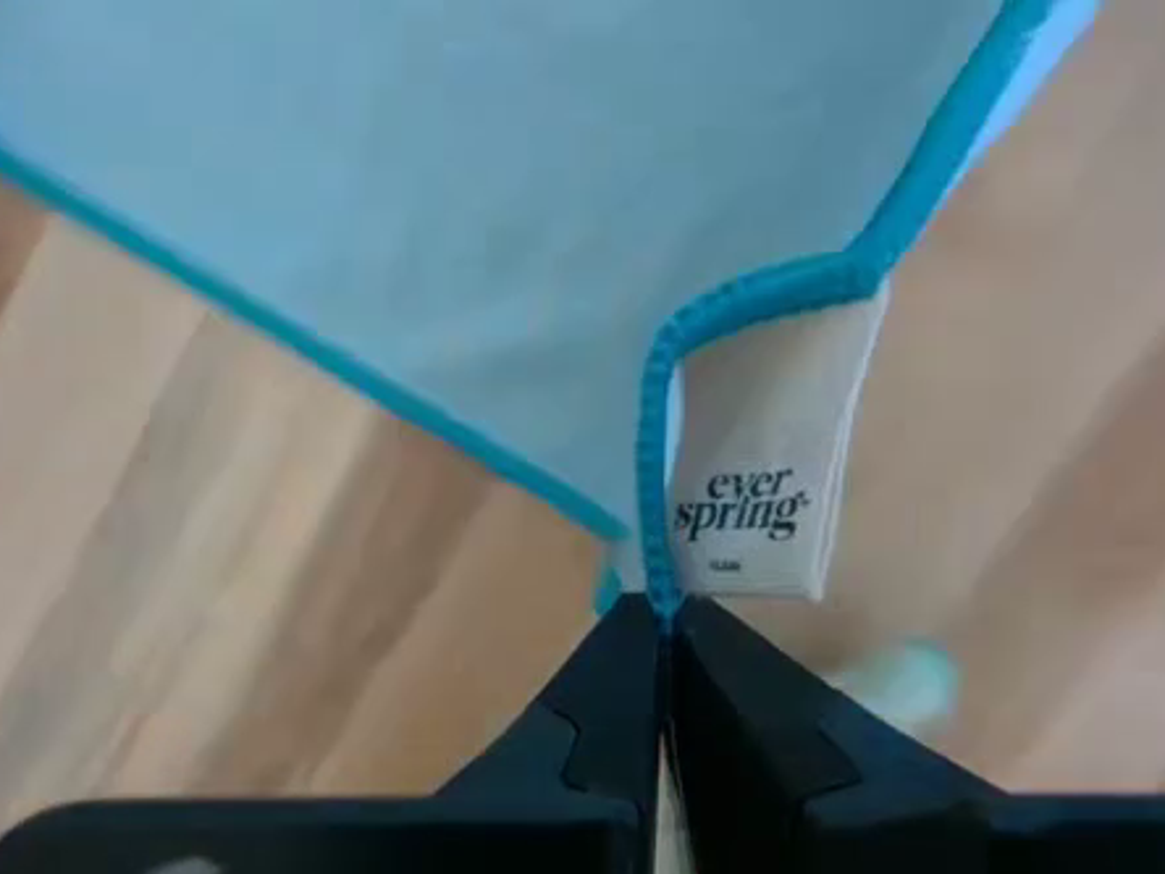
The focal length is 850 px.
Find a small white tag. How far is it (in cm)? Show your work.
Location: (775, 376)
Endpoints: (731, 590), (788, 318)
Size in pixels = √((788 − 731)² + (590 − 318)²) = 278 px
True size ≈ 3.6 cm
Depth = focal length × true size / size in pixels = 850 × 3.6 / 278 = 11.0 cm
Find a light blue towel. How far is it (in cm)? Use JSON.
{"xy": [497, 192], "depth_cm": 21.5}
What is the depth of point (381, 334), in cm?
22.1
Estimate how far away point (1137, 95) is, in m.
0.217
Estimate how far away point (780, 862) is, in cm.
6.3
